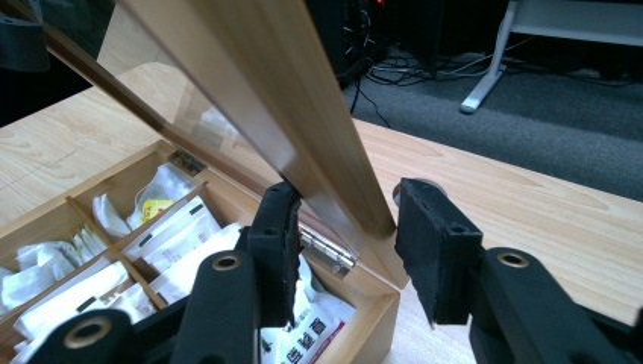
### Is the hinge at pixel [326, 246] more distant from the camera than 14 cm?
yes

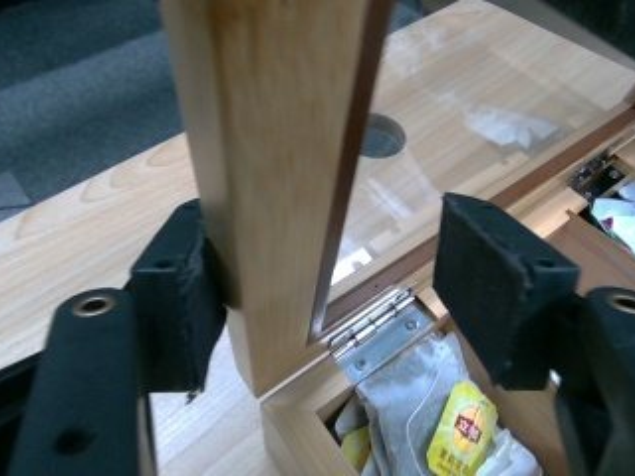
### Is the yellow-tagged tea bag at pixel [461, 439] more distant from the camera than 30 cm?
no

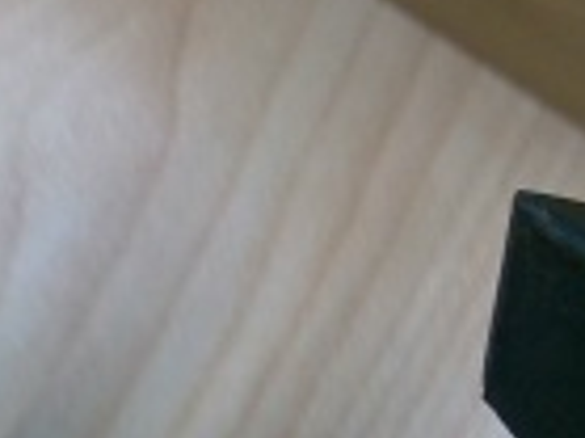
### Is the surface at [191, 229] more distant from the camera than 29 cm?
no

